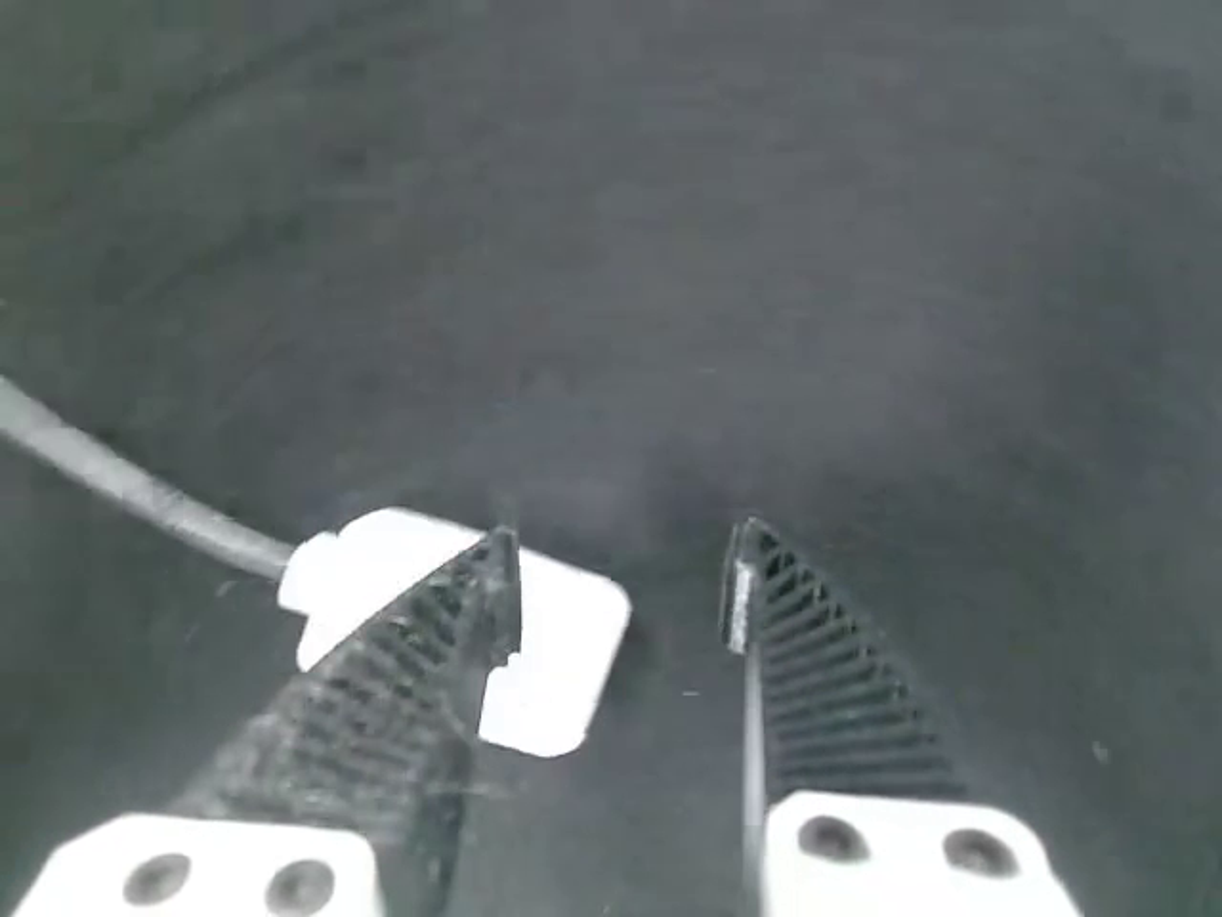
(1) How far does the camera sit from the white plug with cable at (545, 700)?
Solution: 14.4 cm
